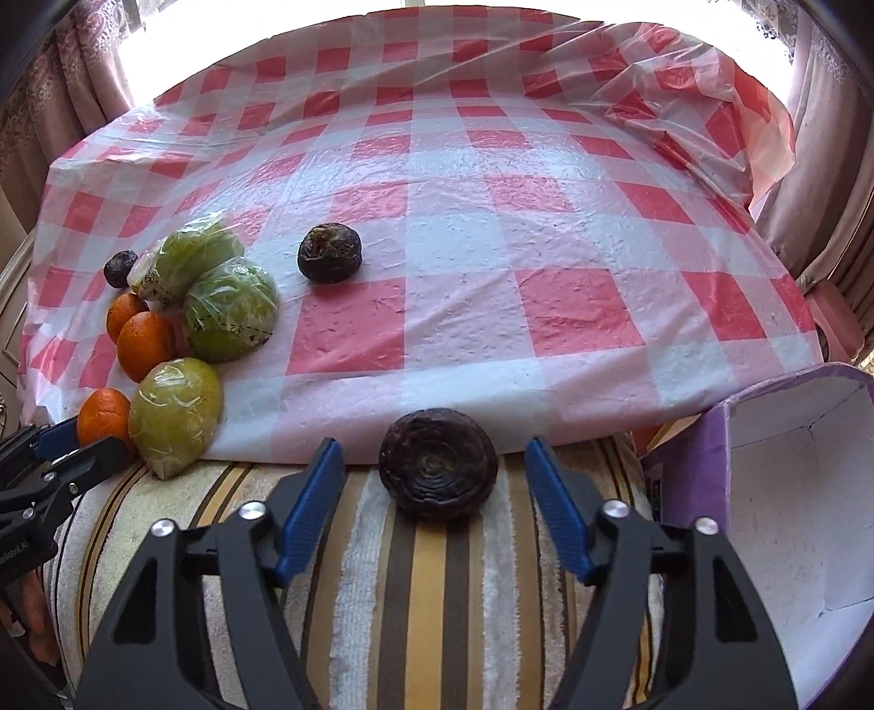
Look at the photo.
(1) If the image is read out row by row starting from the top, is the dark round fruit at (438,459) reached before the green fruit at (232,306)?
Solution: No
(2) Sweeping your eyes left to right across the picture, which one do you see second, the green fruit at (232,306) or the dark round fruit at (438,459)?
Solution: The dark round fruit
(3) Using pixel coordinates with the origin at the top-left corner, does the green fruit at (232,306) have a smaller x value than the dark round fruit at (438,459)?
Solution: Yes
